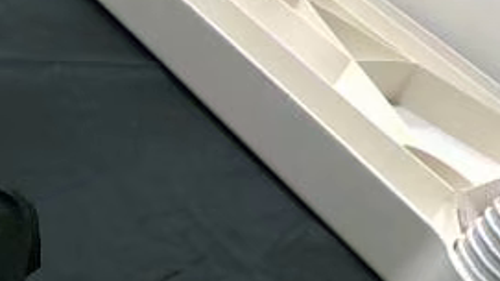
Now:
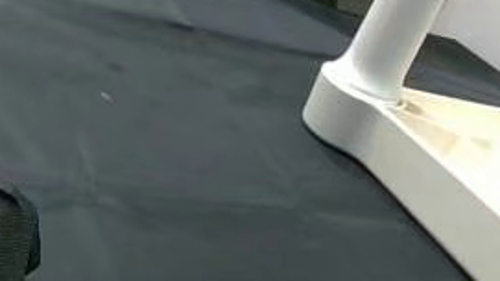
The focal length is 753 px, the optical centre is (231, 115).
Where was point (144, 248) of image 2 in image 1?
out of view
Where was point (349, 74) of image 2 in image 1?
out of view
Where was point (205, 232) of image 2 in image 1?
out of view
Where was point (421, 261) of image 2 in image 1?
out of view
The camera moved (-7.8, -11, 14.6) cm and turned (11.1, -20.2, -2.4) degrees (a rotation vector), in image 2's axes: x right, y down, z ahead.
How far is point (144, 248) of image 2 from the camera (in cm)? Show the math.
Same point in image 1: out of view, so can't triangulate
Depth by eye ≈ 29.1 cm
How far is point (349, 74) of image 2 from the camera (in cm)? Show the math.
Same point in image 1: out of view, so can't triangulate
Depth by eye ≈ 45.8 cm
